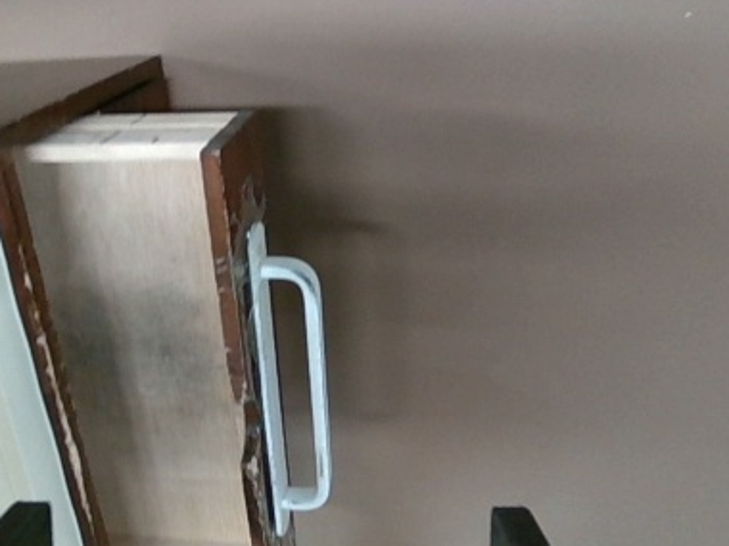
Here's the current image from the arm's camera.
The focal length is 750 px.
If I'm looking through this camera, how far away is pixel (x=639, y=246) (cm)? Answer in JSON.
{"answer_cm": 53.3}
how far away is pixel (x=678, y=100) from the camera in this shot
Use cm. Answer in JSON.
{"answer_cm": 48.3}
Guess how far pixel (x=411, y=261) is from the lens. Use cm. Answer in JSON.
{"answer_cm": 56.0}
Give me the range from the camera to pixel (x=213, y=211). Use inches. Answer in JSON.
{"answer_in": 13.9}
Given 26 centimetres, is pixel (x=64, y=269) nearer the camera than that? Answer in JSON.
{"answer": false}
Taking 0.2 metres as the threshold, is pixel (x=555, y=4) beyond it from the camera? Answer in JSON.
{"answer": true}
